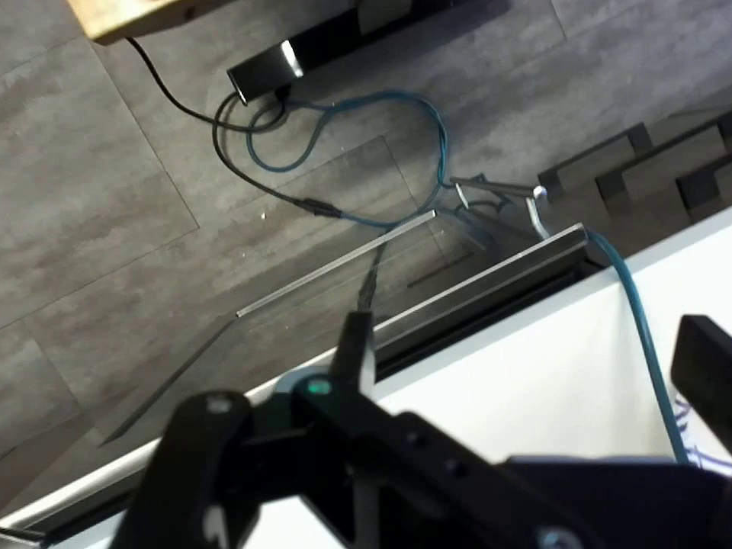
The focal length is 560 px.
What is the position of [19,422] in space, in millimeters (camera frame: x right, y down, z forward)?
(-828, 357, 1428)

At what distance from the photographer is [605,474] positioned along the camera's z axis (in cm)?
8.9

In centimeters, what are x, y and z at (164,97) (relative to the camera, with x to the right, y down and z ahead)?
(-43.0, -38.1, 124.9)

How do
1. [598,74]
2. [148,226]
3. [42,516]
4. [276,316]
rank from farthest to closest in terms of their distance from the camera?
[148,226]
[598,74]
[276,316]
[42,516]

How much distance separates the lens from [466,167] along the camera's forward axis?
1.27 meters

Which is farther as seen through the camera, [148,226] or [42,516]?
[148,226]

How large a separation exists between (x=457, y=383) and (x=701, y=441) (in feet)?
0.68

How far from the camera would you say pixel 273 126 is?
4.124 ft

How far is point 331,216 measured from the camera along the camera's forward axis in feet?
4.25

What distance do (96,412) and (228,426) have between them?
58.20 inches

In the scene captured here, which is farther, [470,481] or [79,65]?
[79,65]

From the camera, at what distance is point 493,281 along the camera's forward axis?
1.546ft

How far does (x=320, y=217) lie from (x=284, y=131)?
0.20 m

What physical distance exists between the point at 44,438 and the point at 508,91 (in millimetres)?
1320

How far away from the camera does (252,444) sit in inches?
4.33

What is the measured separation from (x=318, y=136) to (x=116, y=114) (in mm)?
432

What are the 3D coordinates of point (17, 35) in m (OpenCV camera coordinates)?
(-0.723, -0.499, 1.243)

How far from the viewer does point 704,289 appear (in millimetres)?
418

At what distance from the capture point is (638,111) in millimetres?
1226

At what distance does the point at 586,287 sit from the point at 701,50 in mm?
1075

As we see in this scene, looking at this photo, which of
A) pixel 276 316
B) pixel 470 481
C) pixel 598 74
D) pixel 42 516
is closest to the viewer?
pixel 470 481

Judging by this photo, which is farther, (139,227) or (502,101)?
(139,227)

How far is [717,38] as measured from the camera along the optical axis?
1181mm
